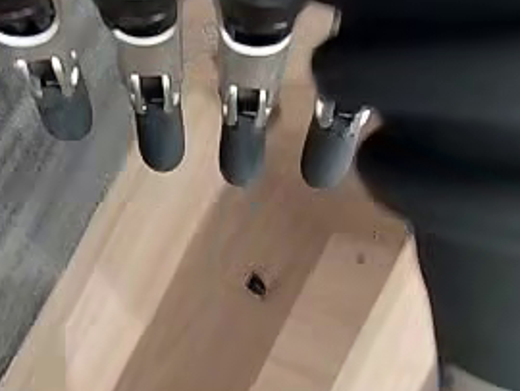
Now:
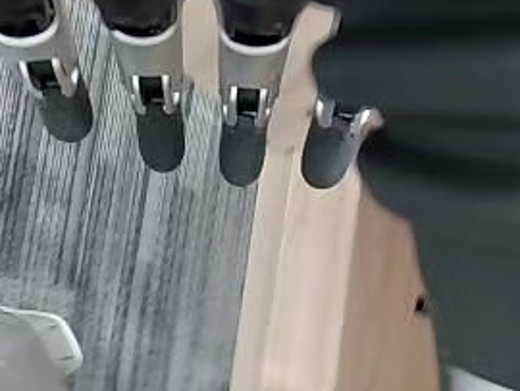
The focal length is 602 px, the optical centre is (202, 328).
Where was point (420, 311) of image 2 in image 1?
[256, 285]
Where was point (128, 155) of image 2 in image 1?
hidden
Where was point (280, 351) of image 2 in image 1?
[110, 267]
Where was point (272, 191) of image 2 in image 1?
hidden
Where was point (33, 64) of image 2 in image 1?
on the gripper
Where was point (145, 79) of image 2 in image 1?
on the gripper
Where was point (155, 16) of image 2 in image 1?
on the gripper
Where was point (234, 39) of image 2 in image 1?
on the gripper
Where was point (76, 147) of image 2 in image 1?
out of view
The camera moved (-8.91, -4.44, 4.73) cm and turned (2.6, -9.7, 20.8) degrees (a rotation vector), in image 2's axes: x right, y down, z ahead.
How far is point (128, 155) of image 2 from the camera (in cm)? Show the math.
In image 1: hidden, so can't triangulate
Estimated depth: about 64.5 cm
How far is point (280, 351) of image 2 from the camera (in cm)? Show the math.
In image 1: (110, 267)
Lens distortion: small
With the camera's turn undone = (110, 267) rotated by (-2.6, 9.7, -20.8) degrees = (200, 312)
Shift in x = 200 - 280 = -80 px
Pixels from centre = 200 - 202 = -2 px
Depth = (focal length * move right - pixels from centre * move ahead) / shift = (602 * (-8.91) - (-2) * 4.73) / (-80) = (-5363.82 - (-9.46)) / (-80) = -5354.36 / (-80) = 66.9 cm
